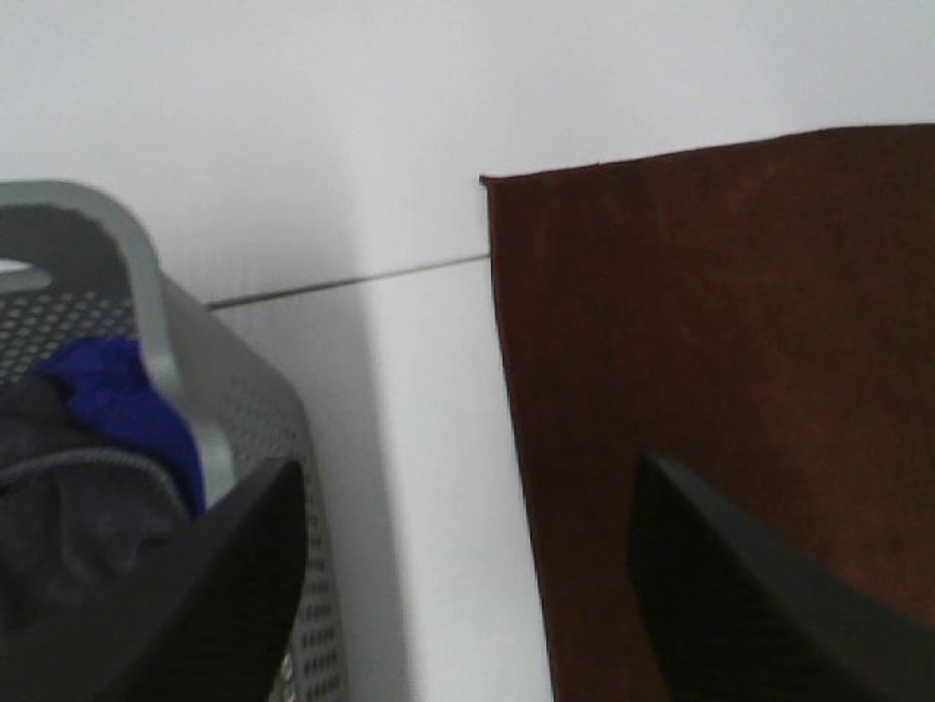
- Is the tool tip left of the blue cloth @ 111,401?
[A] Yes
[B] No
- B
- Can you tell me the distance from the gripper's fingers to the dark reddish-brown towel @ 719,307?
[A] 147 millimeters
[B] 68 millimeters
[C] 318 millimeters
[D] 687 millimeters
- C
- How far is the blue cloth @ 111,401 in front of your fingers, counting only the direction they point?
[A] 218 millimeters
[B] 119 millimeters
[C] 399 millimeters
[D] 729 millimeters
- A
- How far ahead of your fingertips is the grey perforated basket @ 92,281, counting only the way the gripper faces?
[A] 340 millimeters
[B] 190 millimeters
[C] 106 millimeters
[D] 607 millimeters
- B
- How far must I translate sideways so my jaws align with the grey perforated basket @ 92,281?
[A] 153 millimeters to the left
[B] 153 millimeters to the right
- A
